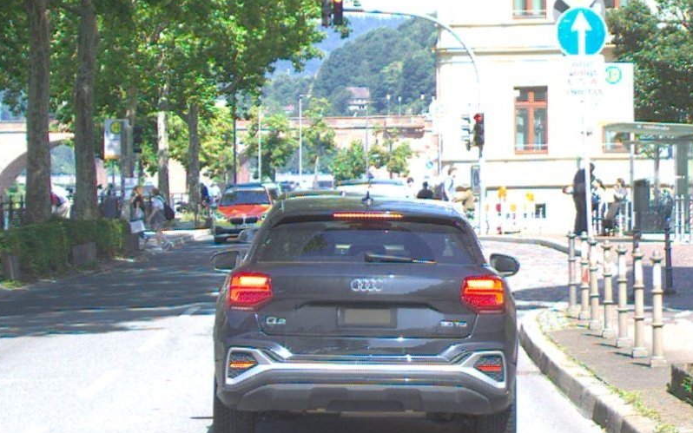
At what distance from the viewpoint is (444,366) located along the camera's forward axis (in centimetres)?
1654

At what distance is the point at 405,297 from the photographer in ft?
54.3

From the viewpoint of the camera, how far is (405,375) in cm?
1650

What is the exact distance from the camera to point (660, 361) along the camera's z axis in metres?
24.6

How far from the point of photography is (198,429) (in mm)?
19404

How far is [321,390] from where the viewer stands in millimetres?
16549

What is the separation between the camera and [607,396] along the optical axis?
21712 millimetres

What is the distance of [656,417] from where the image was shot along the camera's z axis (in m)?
18.6
